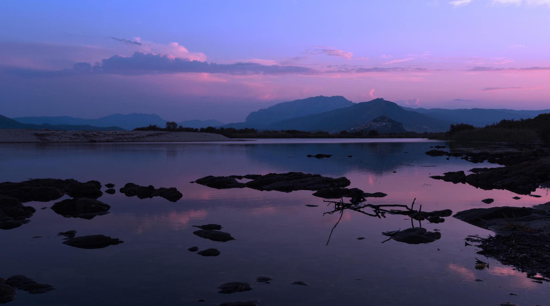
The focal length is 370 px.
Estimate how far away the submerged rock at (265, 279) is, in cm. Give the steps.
Endpoints: (256, 277), (271, 280)
Physical span ≈ 28.2 cm
Span in the image = √((271 - 256)² + (280 - 277)²) = 15 px
Distance = focal length × physical span / span in the image = 370 × 28.2 / 15 = 695.6 cm
